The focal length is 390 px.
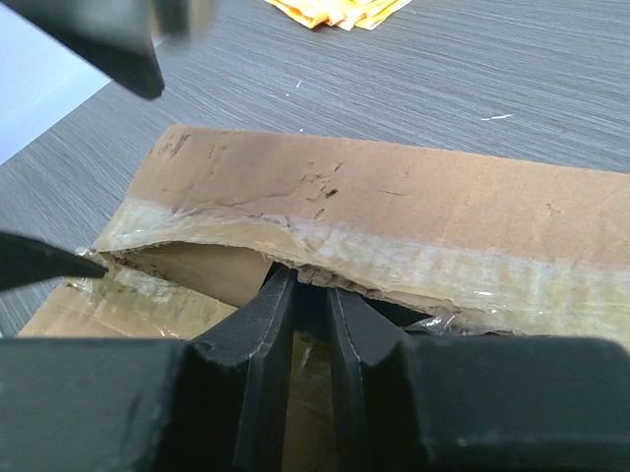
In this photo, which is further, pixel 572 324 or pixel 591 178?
pixel 591 178

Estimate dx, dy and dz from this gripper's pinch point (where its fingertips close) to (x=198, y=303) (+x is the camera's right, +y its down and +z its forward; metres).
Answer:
(-0.045, 0.010, 0.008)

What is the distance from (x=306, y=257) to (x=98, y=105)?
0.44 metres

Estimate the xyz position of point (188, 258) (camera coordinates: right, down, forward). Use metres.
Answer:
(-0.055, 0.010, 0.165)

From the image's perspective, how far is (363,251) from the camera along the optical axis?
14.1 cm

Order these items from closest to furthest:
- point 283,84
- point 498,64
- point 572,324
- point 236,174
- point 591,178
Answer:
point 572,324, point 591,178, point 236,174, point 498,64, point 283,84

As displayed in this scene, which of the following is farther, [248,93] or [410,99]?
[248,93]

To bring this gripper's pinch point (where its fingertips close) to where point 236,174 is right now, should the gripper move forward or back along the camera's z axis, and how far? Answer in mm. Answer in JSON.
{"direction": "forward", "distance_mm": 31}

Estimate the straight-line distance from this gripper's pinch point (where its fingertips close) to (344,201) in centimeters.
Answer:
3.6

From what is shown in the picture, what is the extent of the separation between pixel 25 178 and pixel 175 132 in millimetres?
314

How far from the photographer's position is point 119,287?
6.62 inches

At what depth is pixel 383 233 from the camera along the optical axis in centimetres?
14.5

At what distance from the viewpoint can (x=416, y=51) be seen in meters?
0.36

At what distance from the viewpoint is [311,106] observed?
1.170ft

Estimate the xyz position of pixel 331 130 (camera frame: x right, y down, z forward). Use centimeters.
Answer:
(1.3, -9.1, 33.3)

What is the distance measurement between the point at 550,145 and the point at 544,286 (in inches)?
7.52

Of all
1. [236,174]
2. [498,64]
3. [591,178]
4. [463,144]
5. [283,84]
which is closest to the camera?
[591,178]

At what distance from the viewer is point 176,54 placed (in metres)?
0.47

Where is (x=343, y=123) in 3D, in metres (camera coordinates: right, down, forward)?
(0.023, -0.097, 0.334)

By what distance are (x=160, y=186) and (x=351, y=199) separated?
0.318ft

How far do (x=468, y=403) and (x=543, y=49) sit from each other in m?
0.38

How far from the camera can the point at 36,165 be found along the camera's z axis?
0.42 meters

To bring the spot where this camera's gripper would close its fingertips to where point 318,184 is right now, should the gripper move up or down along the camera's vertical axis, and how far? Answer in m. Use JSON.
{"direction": "up", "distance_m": 0.040}

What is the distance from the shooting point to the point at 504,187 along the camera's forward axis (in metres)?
0.14

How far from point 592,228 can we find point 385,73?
0.27m

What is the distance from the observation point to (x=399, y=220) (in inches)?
5.79
